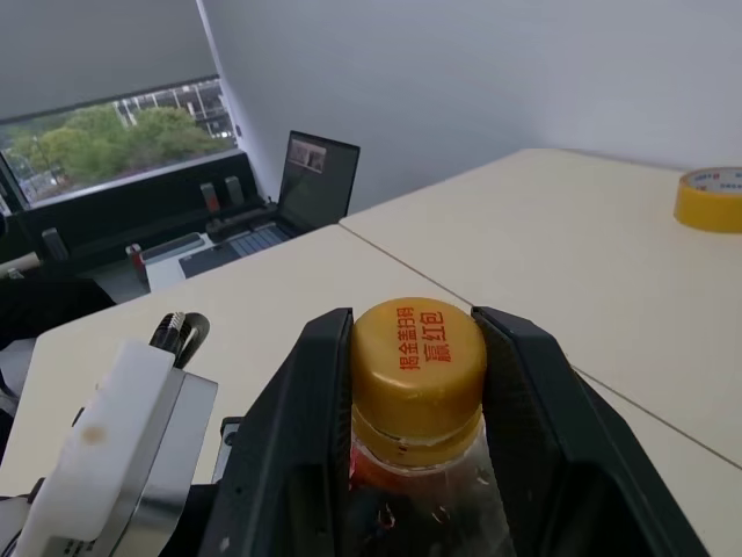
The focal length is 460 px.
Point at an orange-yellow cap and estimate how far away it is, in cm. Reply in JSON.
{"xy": [419, 353], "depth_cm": 8.5}
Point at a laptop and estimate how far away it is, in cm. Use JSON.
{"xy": [320, 165], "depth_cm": 90.8}
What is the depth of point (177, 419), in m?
0.100
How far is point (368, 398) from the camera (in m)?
0.085
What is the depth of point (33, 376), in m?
0.447
